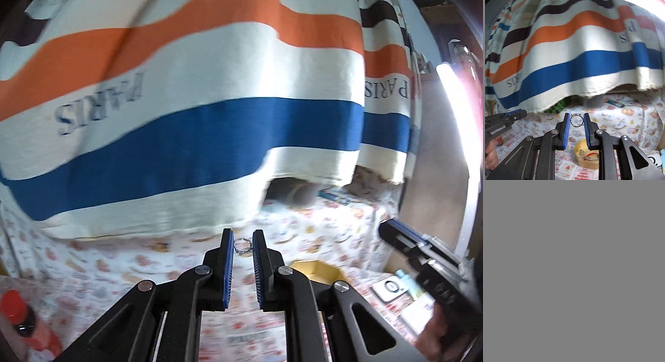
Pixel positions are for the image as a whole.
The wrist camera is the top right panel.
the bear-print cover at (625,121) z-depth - 226 mm
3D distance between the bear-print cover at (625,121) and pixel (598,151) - 136 mm
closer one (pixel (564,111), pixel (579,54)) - pixel (579,54)
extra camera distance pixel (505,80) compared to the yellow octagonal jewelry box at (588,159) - 79 mm
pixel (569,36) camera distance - 232 mm
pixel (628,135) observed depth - 229 mm
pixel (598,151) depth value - 226 mm
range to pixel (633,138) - 224 mm
